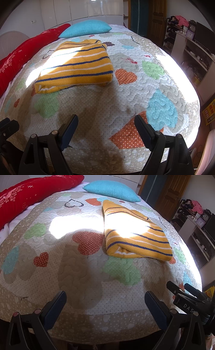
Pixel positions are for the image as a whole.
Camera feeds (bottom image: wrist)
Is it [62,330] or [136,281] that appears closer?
[62,330]

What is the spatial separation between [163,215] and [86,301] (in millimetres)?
3009

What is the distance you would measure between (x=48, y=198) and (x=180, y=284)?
2.641 ft

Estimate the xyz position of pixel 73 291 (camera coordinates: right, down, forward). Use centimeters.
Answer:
(-6.0, 5.2, 15.1)

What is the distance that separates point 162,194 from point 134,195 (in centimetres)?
283.5

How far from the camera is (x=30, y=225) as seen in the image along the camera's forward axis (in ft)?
0.751

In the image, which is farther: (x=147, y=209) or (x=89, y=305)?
(x=147, y=209)

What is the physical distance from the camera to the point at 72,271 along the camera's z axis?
0.174 meters

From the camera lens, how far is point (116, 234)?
0.198 metres

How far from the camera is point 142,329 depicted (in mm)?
143

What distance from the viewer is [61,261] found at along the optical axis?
18.1 cm

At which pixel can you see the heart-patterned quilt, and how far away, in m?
(76, 268), 0.180 m

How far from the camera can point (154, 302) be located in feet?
0.271

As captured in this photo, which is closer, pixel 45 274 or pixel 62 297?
pixel 62 297

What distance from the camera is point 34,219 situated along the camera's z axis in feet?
0.825

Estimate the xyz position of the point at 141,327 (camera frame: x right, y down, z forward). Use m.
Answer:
(0.071, 0.132, 0.145)

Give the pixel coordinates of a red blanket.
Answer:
[16,202]

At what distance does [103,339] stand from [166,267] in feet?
0.854

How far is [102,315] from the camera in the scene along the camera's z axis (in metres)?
0.143

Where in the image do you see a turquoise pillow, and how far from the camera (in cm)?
[112, 190], 51.4 cm
